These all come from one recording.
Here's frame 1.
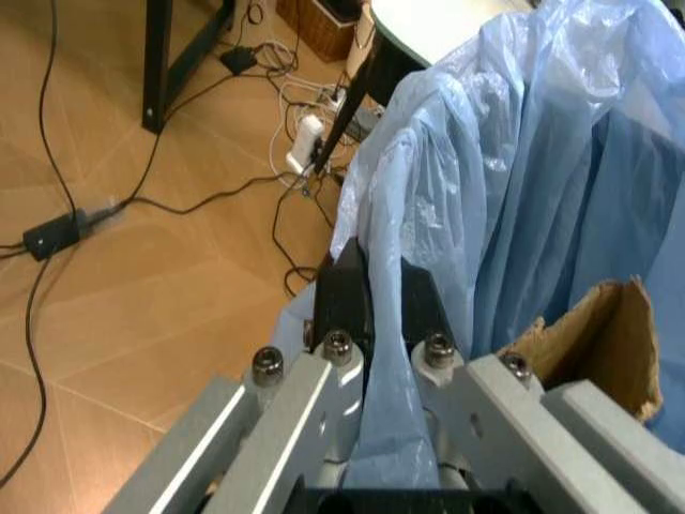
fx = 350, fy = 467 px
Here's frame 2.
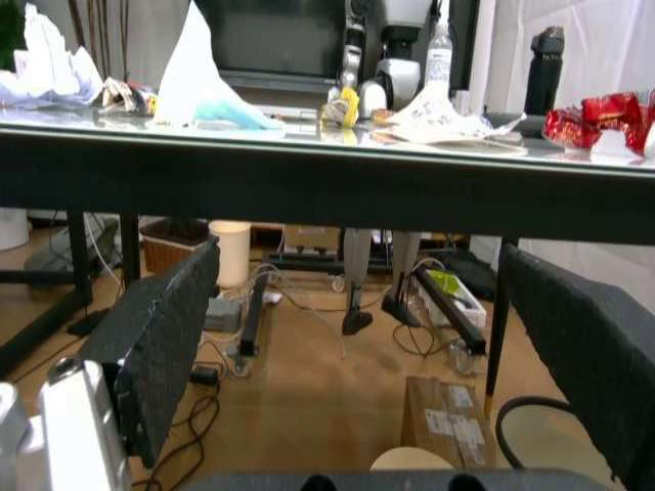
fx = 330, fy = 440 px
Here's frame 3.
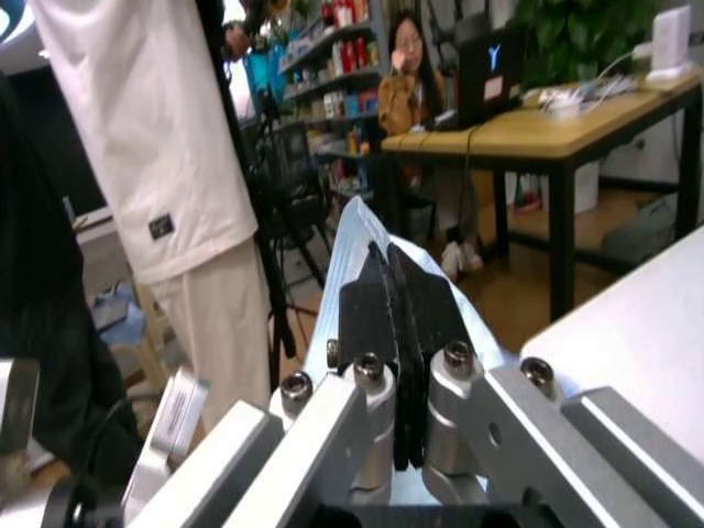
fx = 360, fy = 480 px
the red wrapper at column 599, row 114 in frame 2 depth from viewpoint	0.355 metres
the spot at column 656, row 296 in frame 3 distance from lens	0.352 metres
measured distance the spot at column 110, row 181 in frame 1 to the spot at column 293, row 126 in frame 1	0.720 metres
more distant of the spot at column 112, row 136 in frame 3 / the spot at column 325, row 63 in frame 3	The spot at column 325, row 63 in frame 3
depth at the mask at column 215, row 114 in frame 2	0.302 metres
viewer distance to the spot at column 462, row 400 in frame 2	0.965 metres
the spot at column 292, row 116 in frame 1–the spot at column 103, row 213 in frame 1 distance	0.825 metres
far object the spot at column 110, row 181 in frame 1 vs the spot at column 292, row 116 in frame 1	The spot at column 292, row 116 in frame 1
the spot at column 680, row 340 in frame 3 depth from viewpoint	0.302 metres
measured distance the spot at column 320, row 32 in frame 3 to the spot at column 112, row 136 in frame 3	2.488 metres
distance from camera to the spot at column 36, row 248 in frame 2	2.250 metres
